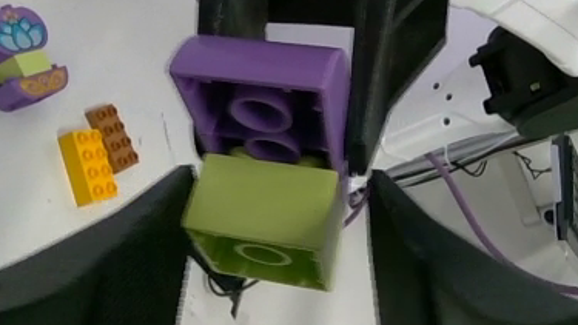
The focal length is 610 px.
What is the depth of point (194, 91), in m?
0.130
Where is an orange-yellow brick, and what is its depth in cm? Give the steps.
Pixel: (84, 154)
Edges: (77, 132), (98, 201)
Span in the image = √((98 − 77)² + (201 − 132)²) = 72 px
True span ≈ 6.3 cm
Depth = focal length × true span / span in the image = 610 × 6.3 / 72 = 53.4 cm
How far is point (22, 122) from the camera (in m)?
0.500
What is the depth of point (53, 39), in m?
0.565
